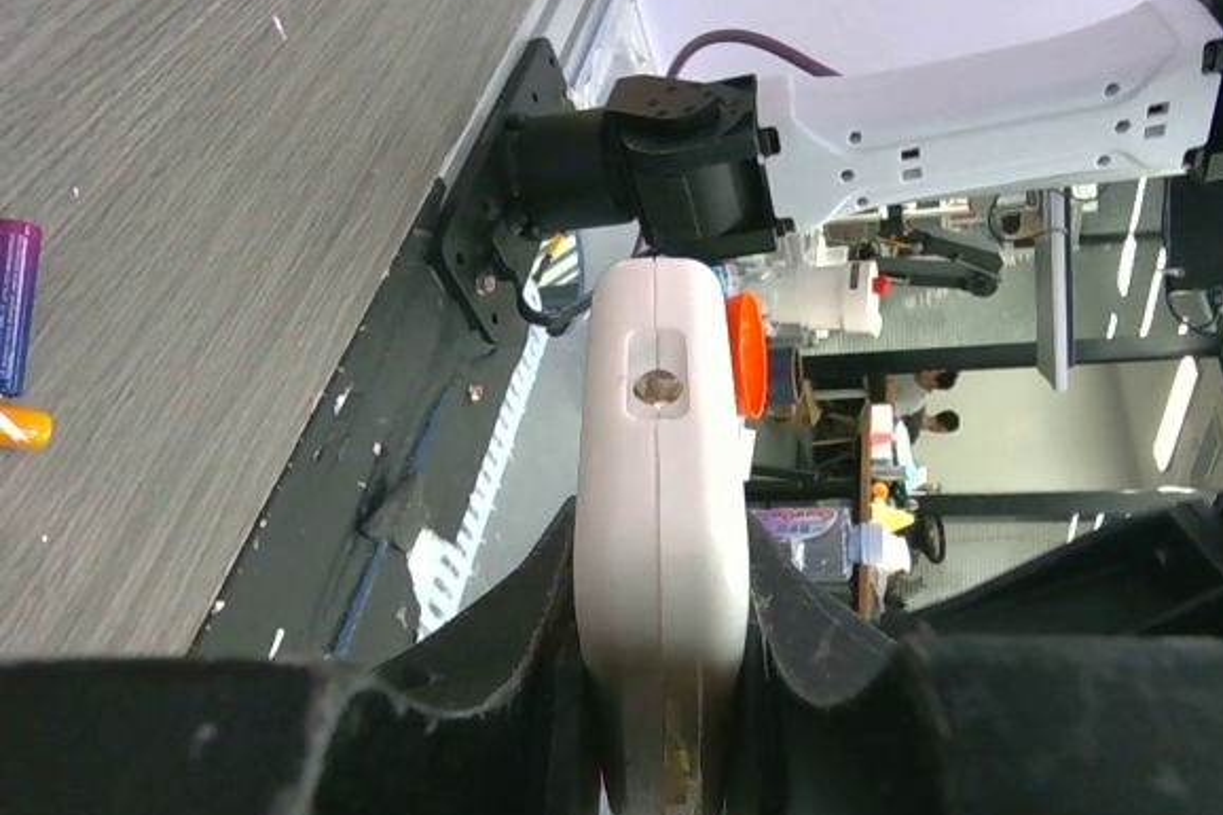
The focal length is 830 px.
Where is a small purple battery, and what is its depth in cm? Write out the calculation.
Position in the image: (22, 238)
Edge pixels: (21, 221), (21, 394)
Apparent span = 394 - 221 = 173 px
Actual span ≈ 4.2 cm
Depth = focal length × actual span / apparent span = 830 × 4.2 / 173 = 20.2 cm
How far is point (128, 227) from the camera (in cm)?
23.7
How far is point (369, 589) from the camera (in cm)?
33.0
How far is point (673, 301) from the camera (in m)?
0.098
